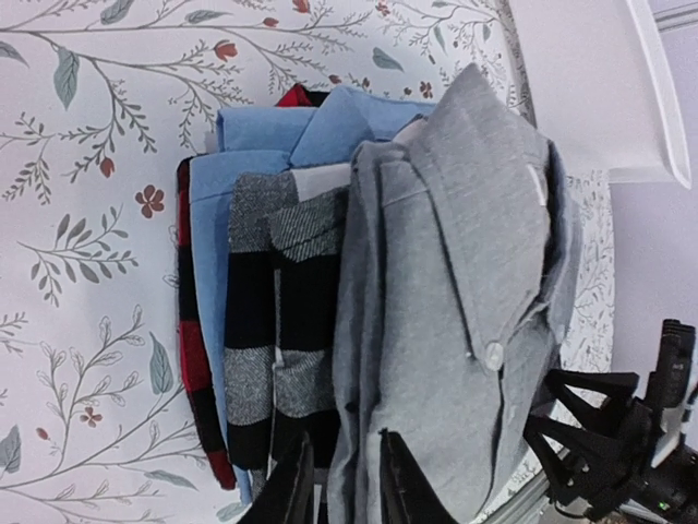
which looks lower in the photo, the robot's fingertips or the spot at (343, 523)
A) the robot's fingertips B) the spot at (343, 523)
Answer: B
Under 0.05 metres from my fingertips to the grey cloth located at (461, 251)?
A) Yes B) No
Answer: B
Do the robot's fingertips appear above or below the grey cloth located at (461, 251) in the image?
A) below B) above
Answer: A
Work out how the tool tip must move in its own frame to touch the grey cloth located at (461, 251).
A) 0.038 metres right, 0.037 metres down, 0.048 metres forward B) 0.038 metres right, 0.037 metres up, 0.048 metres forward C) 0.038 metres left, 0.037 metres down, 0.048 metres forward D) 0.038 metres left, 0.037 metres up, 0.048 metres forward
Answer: B
